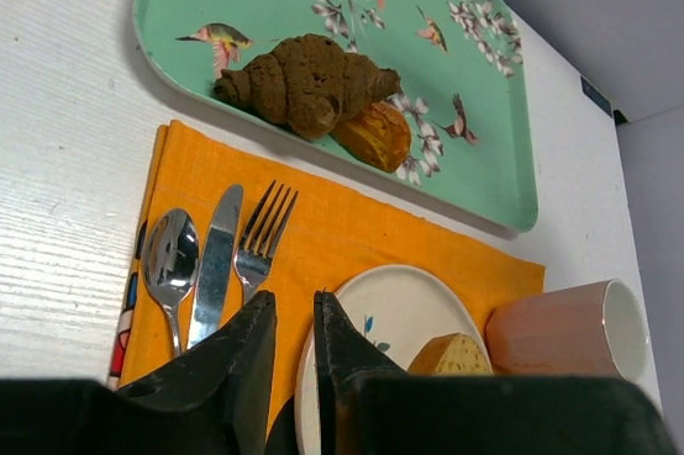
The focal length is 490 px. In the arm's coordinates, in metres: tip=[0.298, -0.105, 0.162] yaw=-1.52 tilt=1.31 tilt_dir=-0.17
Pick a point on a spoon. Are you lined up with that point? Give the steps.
Spoon: pixel (171, 254)
Spot straight below the gripper: (134, 349)
Offset right in the image ≈ 0.006 m
Offset up in the image ≈ 0.049 m
Image right, in the arm's axes = (cos(yaw), sin(yaw)) = (cos(-1.52), sin(-1.52)) = (0.051, -0.999)
Image up, in the arm's axes = (-sin(yaw), cos(yaw)) = (0.999, 0.051)
Move = offset right × image right + offset up × image up = 0.006 × (0.051, -0.999) + 0.049 × (0.999, 0.051) = (0.049, -0.003) m
Target = tip + move = (0.298, -0.105) + (0.049, -0.003) = (0.347, -0.108) m
Length of the move = √(0.049² + (-0.003)²) = 0.049 m
Lined up (within 0.02 m)? 0.049 ≥ 0.02, so no
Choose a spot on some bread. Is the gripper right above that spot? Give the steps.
Bread: pixel (448, 354)
Spot straight below the gripper: (134, 349)
Offset right in the image ≈ 0.224 m
Offset up in the image ≈ 0.013 m
Image right, in the arm's axes = (cos(yaw), sin(yaw)) = (cos(-1.52), sin(-1.52)) = (0.051, -0.999)
Image up, in the arm's axes = (-sin(yaw), cos(yaw)) = (0.999, 0.051)
Move = offset right × image right + offset up × image up = 0.224 × (0.051, -0.999) + 0.013 × (0.999, 0.051) = (0.024, -0.223) m
Target = tip + move = (0.298, -0.105) + (0.024, -0.223) = (0.322, -0.328) m
Length of the move = √(0.024² + (-0.223)²) = 0.224 m
Lined up (within 0.02 m)? 0.224 ≥ 0.02, so no
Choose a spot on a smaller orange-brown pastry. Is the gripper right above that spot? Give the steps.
Smaller orange-brown pastry: pixel (377, 135)
Spot straight below the gripper: (134, 349)
Offset right in the image ≈ 0.155 m
Offset up in the image ≈ 0.174 m
Image right, in the arm's axes = (cos(yaw), sin(yaw)) = (cos(-1.52), sin(-1.52)) = (0.051, -0.999)
Image up, in the arm's axes = (-sin(yaw), cos(yaw)) = (0.999, 0.051)
Move = offset right × image right + offset up × image up = 0.155 × (0.051, -0.999) + 0.174 × (0.999, 0.051) = (0.182, -0.146) m
Target = tip + move = (0.298, -0.105) + (0.182, -0.146) = (0.480, -0.251) m
Length of the move = √(0.182² + (-0.146)²) = 0.233 m
Lined up (within 0.02 m)? 0.233 ≥ 0.02, so no
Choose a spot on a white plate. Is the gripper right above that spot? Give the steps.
White plate: pixel (404, 307)
Spot straight below the gripper: (134, 349)
Offset right in the image ≈ 0.202 m
Offset up in the image ≈ 0.049 m
Image right, in the arm's axes = (cos(yaw), sin(yaw)) = (cos(-1.52), sin(-1.52)) = (0.051, -0.999)
Image up, in the arm's axes = (-sin(yaw), cos(yaw)) = (0.999, 0.051)
Move = offset right × image right + offset up × image up = 0.202 × (0.051, -0.999) + 0.049 × (0.999, 0.051) = (0.059, -0.199) m
Target = tip + move = (0.298, -0.105) + (0.059, -0.199) = (0.357, -0.304) m
Length of the move = √(0.059² + (-0.199)²) = 0.208 m
Lined up (within 0.02 m)? 0.208 ≥ 0.02, so no
